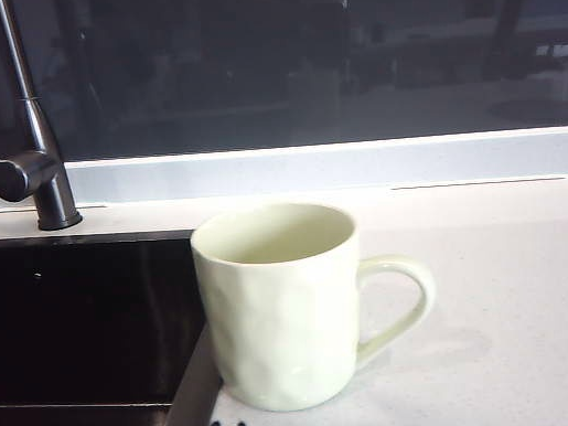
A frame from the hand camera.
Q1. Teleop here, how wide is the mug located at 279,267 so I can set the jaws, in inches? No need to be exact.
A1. 5

